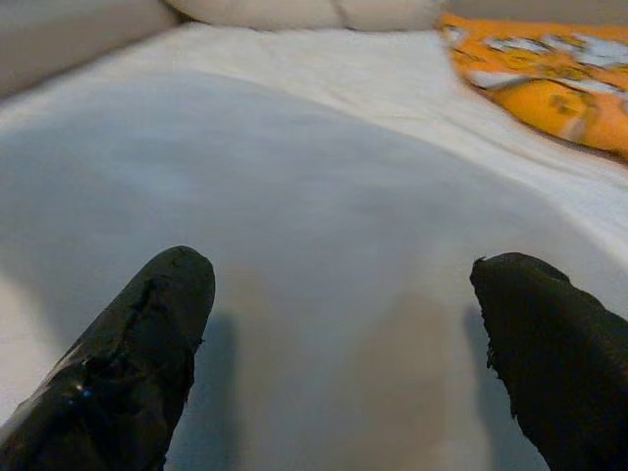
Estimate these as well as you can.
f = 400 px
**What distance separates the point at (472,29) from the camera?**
35.8 inches

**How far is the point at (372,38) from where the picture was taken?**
35.3 inches

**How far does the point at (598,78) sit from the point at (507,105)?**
8.1 inches

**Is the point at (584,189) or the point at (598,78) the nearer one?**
the point at (584,189)

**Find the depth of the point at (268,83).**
26.8 inches

